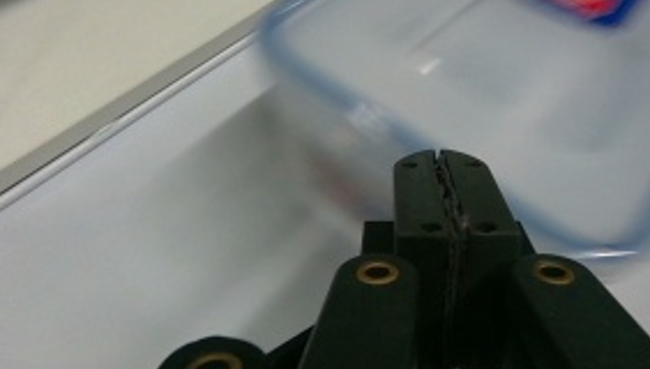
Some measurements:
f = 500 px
- From this vantage point, how far off is the point at <494, 162>? Roughly is fine.
- 8 inches.
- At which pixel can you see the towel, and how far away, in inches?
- Not found.
- Report the depth value at the container near <595, 74>. Roughly is fine.
- 9 inches.
